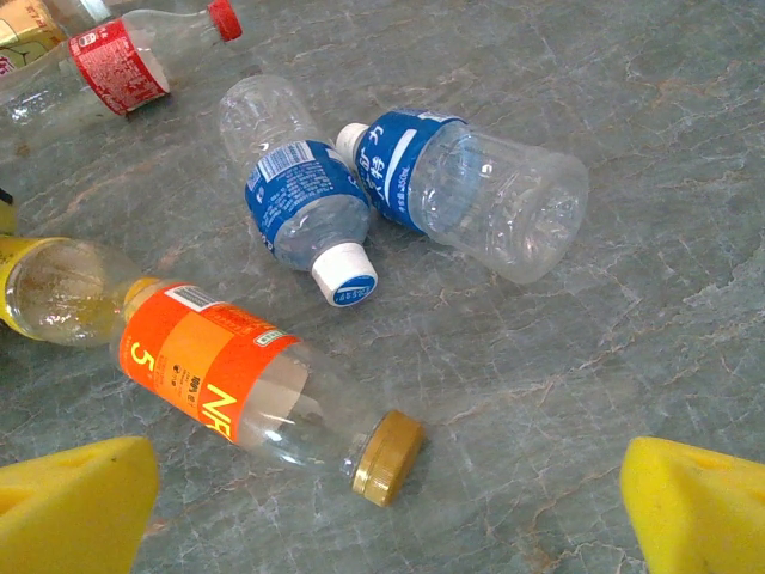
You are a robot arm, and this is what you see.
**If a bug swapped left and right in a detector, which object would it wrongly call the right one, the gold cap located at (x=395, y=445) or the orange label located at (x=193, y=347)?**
the orange label

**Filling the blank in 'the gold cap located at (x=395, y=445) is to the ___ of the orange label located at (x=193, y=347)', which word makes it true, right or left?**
right

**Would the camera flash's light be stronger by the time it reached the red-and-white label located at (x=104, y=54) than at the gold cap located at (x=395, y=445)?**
no

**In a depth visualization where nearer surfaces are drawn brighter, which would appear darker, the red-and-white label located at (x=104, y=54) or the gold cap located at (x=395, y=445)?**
the red-and-white label

